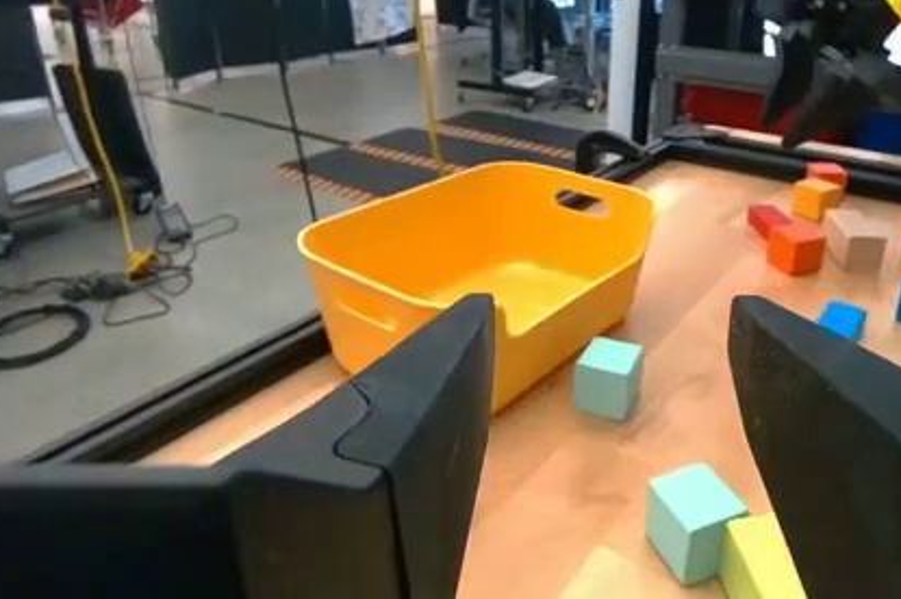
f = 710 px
The gap between the jaw tips and the light-blue cube at (x=693, y=502) is about 204 millimeters.
Moving straight along its axis, the tool tip reaches the level of the yellow tray at (x=476, y=233) after 386 millimeters.
